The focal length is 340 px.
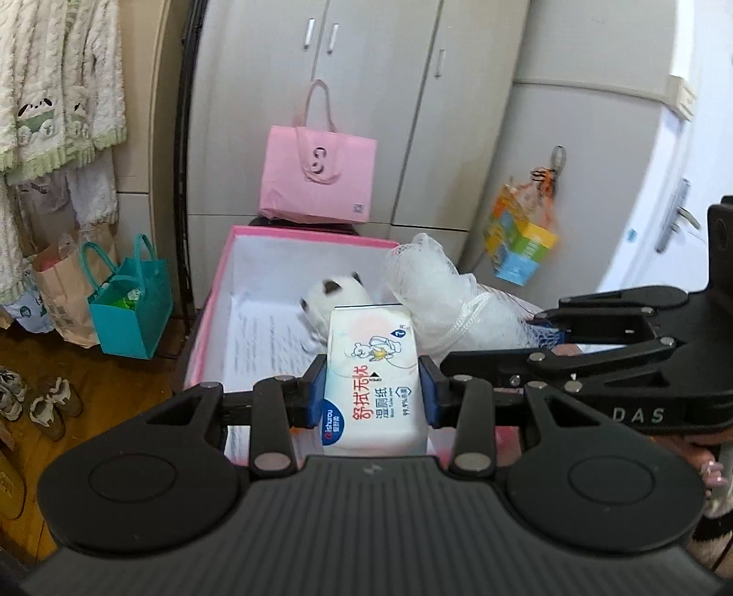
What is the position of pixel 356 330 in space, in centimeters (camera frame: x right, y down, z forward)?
(-0.6, 2.2, 15.7)

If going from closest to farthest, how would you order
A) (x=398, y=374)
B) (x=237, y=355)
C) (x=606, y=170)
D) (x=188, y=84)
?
(x=398, y=374)
(x=237, y=355)
(x=188, y=84)
(x=606, y=170)

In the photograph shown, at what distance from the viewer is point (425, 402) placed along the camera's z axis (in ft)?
0.387

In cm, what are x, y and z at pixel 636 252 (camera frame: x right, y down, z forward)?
(68.2, -7.8, 67.8)

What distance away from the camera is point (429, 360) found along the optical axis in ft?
0.453

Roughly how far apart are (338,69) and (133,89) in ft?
2.226

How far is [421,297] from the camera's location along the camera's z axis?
0.540ft

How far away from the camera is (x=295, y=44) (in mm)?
794

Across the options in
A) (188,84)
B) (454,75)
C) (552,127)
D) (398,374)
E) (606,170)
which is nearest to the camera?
(398,374)

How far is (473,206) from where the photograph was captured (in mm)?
1272

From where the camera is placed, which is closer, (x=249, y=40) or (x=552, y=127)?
(x=249, y=40)

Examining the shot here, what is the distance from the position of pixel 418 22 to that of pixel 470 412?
3.740 ft

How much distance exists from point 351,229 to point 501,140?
2.242 feet

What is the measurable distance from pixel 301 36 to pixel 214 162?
46.1 cm

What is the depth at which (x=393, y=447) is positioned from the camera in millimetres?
115

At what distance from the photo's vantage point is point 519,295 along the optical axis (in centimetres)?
103.1

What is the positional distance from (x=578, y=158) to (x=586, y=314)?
0.866 meters

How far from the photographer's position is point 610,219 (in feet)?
2.265

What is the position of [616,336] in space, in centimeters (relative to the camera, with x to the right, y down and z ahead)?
(14.1, 3.1, 15.7)

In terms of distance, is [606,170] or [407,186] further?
[407,186]

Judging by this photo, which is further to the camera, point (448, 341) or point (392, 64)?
point (392, 64)

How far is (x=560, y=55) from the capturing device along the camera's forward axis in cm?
80.9

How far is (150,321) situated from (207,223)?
36.1 centimetres
